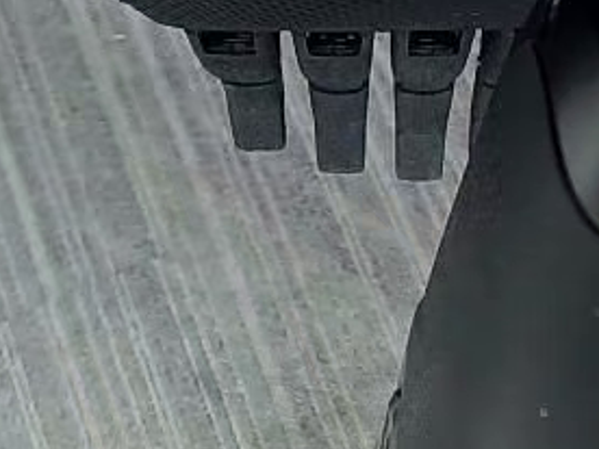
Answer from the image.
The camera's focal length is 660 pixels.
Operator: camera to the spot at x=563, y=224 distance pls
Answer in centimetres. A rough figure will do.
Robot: 6 centimetres.
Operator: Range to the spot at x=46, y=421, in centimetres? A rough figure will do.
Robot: 63 centimetres.
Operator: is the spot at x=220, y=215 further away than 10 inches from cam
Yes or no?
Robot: Yes.
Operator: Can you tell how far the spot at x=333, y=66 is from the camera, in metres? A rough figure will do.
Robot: 0.12 metres.
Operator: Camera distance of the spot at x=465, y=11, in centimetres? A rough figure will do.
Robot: 7 centimetres.
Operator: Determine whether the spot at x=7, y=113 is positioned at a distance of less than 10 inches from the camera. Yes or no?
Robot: No.
